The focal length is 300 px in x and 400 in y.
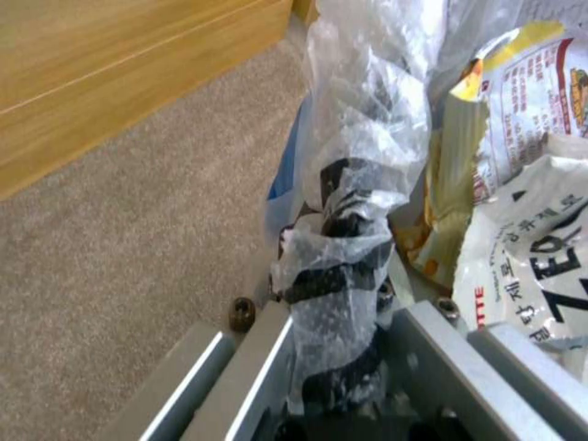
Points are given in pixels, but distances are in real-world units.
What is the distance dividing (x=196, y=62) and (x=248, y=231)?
231mm

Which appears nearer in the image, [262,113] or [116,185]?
[116,185]

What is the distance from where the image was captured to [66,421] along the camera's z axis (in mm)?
290

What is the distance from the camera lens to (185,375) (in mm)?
75

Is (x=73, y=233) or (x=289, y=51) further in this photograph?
(x=289, y=51)

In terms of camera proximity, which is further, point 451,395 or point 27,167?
point 27,167

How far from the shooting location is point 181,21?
0.421 m

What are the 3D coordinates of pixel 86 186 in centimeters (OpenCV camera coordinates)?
(-27.2, -3.6, 38.8)

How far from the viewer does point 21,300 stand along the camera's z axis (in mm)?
317

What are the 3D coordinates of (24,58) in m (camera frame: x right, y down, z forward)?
(-0.274, -0.126, 0.301)

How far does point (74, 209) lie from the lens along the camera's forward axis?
1.219ft

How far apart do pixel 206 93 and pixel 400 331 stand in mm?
503

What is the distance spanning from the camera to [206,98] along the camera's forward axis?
515 millimetres

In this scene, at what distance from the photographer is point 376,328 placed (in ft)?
0.319

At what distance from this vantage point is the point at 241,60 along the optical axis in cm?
57.5

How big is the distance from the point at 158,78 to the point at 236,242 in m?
0.219

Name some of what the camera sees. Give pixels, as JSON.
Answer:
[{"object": "crinkled clear bag", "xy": [361, 123]}]

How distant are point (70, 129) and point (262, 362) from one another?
0.419 meters
